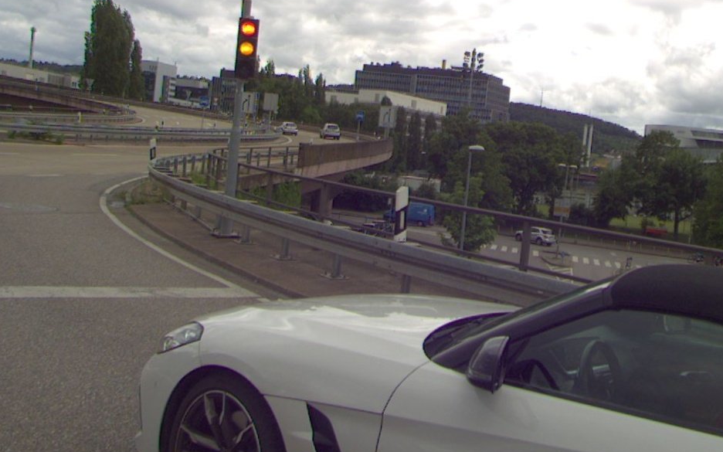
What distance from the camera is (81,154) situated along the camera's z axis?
31.9m

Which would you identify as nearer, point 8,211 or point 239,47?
point 239,47

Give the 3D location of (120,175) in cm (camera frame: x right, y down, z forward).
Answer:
(-728, -153, 2435)

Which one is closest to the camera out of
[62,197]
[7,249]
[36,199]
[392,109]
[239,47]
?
[7,249]

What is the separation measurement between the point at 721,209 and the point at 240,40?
54465 mm

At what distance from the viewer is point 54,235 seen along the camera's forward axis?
1104 centimetres

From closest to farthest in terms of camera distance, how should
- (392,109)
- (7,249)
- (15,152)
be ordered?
(7,249)
(15,152)
(392,109)

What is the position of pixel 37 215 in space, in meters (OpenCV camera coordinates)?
(-5.13, -0.19, 12.91)

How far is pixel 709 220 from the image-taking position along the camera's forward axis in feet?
169

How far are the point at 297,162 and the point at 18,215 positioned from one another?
2807 cm

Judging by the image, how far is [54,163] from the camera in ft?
86.4

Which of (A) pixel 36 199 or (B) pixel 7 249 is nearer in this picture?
(B) pixel 7 249

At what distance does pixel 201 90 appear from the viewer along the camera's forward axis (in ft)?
174

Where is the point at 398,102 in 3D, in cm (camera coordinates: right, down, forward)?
(300, -946, 5990)

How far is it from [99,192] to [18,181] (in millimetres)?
1835

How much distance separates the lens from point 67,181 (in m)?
20.5

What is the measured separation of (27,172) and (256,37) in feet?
41.5

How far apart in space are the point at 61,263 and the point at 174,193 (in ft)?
17.8

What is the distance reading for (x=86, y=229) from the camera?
12.0 meters

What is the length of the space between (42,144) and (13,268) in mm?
29289

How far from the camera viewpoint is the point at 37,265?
28.5ft

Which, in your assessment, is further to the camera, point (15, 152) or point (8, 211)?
point (15, 152)

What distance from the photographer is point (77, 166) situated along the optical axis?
2638cm
